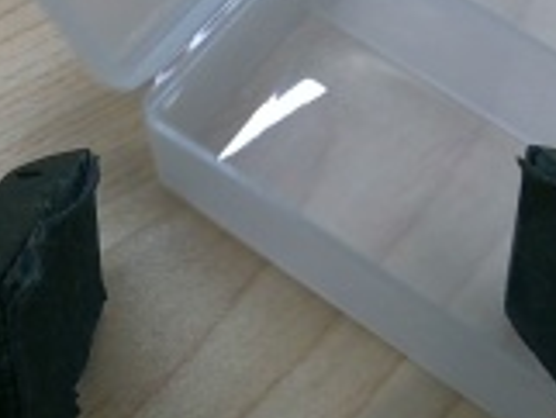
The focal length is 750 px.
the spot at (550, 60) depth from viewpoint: 129 mm.
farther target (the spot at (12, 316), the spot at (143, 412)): The spot at (143, 412).
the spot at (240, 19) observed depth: 113 mm.
